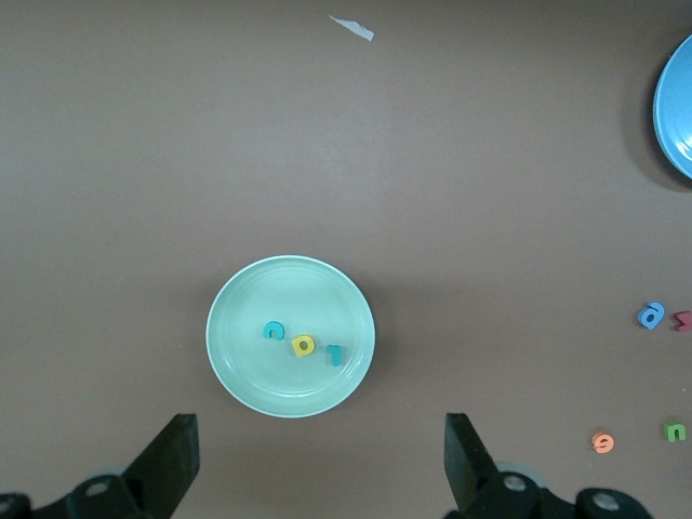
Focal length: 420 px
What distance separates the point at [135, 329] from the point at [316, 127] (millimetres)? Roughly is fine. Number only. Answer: 328
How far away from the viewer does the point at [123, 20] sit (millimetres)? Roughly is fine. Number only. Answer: 467
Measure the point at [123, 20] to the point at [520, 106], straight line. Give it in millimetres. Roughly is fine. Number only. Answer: 467
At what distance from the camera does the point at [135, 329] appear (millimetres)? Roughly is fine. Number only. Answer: 510
